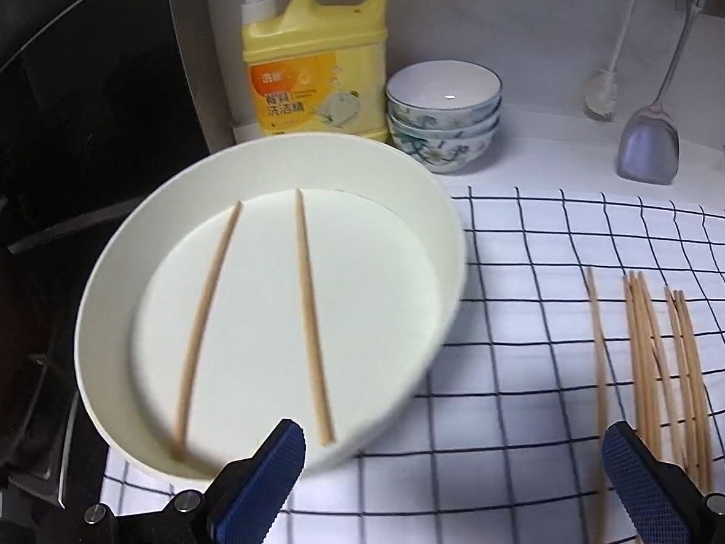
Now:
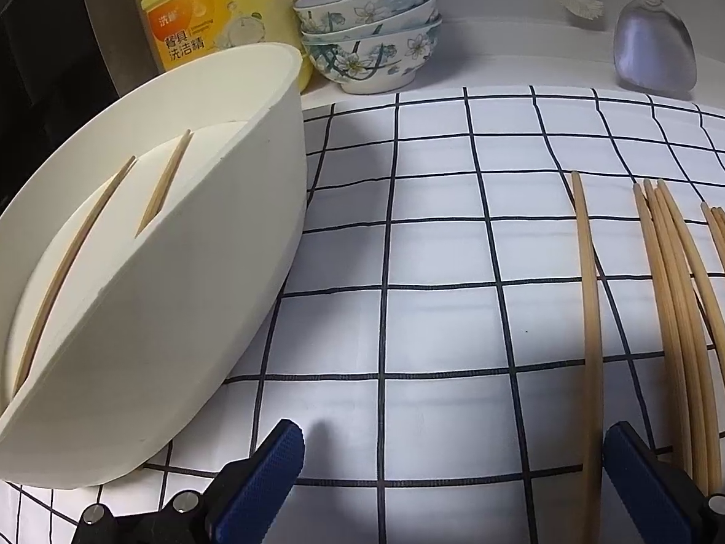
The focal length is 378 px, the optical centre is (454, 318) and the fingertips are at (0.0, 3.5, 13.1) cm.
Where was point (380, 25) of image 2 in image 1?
[462, 131]
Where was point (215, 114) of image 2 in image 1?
[328, 182]
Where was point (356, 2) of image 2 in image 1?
[450, 113]
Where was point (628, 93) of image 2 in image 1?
[626, 194]
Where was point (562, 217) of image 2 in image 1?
[580, 300]
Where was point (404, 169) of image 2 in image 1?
[479, 256]
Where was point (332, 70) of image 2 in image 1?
[415, 154]
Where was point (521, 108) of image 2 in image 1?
[555, 210]
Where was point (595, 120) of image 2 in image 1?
[602, 221]
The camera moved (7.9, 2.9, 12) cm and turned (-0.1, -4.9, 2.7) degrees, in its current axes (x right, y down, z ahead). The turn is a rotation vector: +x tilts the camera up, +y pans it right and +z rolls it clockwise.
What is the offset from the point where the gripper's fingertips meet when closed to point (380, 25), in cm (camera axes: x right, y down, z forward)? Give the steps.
Match in image 1: (462, 131)
Lens distortion: too large to triangulate
Estimated depth ≈ 20.3 cm
Right of the camera ≈ -5.2 cm
Down from the camera ≈ -20.6 cm
From the fingertips = (right, down, depth) - fingertips = (-5.2, -20.6, 20.3) - (0.0, 3.5, 13.1) = (-5.2, -24.1, 7.2) cm
Between the fingers? no
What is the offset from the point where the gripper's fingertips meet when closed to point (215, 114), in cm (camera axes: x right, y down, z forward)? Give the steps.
Match in image 1: (328, 182)
Lens distortion: too large to triangulate
Estimated depth ≈ 20.7 cm
Right of the camera ≈ -17.6 cm
Down from the camera ≈ -15.0 cm
From the fingertips = (right, down, depth) - fingertips = (-17.6, -15.0, 20.7) - (0.0, 3.5, 13.1) = (-17.6, -18.5, 7.6) cm
Between the fingers? no
